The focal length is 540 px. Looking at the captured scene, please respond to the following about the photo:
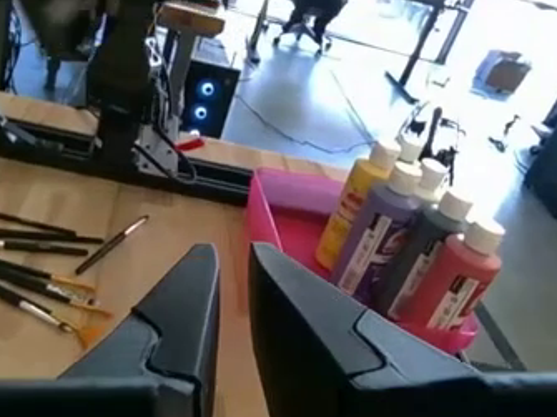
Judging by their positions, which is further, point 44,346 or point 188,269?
point 44,346

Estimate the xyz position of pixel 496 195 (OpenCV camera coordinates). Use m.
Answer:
(1.259, -0.086, 3.415)

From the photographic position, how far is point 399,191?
1.807ft

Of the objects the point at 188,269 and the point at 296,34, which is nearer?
the point at 188,269

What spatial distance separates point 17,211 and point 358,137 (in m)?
2.99

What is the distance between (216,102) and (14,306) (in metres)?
2.07

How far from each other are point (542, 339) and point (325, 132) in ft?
5.26

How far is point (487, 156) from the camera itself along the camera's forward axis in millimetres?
3980

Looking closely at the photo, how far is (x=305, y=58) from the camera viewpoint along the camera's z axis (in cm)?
466.1

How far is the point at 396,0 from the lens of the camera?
4.51 metres

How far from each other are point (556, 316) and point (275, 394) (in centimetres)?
263.8

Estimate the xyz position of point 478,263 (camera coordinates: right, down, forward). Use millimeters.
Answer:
(167, 46, 496)

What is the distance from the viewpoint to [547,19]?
445.0cm

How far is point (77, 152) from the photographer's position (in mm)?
670

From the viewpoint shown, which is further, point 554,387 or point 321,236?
point 321,236

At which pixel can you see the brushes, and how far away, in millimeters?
(15, 264), 483 millimeters

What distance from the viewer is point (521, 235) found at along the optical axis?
119.39 inches

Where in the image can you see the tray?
(281,216)

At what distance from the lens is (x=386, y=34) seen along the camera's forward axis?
15.238ft
